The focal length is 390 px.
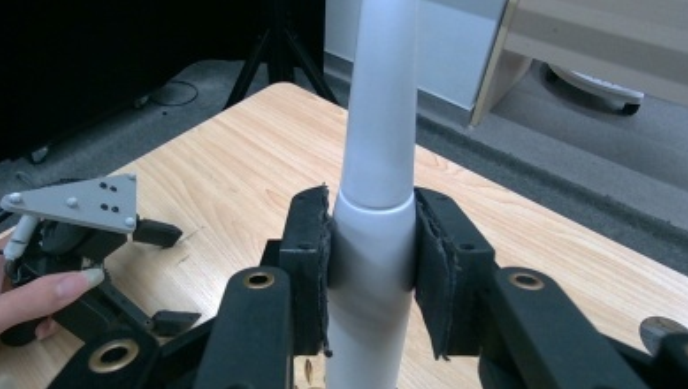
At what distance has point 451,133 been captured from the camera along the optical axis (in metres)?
1.479

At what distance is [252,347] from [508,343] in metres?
0.040

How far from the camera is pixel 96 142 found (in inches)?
54.38

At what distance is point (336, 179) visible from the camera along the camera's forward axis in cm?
44.9

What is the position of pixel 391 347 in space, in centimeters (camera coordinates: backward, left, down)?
(-10.8, -1.3, 4.3)

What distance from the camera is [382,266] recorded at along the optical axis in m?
0.089

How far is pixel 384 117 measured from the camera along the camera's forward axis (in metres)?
0.079

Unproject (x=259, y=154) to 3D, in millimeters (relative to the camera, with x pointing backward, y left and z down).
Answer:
(-476, 105, -49)

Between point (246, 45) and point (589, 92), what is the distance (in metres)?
1.521

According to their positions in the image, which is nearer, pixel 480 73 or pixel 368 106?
pixel 368 106

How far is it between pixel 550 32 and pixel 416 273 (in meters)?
1.299

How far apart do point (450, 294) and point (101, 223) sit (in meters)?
0.238

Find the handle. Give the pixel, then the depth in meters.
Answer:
(377, 202), 0.084 meters

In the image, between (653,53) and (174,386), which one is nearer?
(174,386)

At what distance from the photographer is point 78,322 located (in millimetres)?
254

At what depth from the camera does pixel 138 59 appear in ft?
4.620

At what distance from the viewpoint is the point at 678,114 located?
1.563 meters
